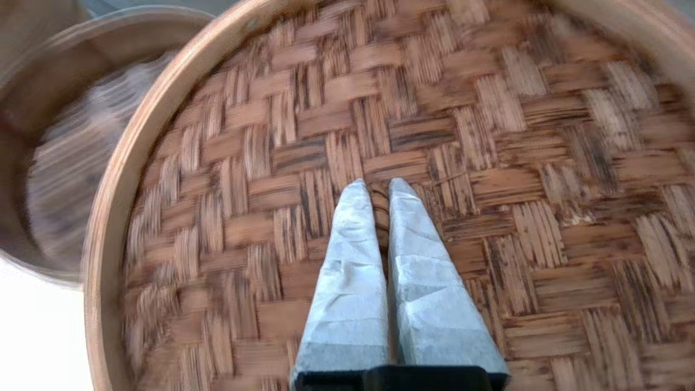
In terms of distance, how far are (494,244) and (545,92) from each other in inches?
2.93

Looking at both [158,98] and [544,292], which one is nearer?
[544,292]

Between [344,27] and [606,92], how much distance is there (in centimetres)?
12.8

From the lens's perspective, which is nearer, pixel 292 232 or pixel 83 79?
pixel 292 232

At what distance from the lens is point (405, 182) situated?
5.66 inches

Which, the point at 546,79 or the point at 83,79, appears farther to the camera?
the point at 83,79

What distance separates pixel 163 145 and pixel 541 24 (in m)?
0.20

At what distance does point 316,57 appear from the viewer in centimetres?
18.7

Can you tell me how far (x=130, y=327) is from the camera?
6.49 inches

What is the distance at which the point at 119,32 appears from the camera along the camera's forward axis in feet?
1.07

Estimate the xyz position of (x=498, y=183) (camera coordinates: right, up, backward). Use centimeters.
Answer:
(6.2, 0.6, -14.7)

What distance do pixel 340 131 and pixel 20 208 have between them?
336 millimetres

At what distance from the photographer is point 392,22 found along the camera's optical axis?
0.593 ft

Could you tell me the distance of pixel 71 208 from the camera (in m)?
0.32

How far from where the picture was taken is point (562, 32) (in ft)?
0.53

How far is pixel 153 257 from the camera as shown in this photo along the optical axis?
0.568 ft

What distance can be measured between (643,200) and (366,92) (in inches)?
4.90

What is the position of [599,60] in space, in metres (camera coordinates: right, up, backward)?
(0.111, 0.061, -0.156)

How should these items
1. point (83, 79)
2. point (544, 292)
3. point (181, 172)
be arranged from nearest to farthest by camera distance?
point (544, 292), point (181, 172), point (83, 79)

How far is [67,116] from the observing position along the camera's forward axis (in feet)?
1.14

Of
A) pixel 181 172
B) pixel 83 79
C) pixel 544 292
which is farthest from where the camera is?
pixel 83 79

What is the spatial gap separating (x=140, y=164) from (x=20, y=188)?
0.24 meters

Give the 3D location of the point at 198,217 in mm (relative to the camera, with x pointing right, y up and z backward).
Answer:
(-75, -10, -173)
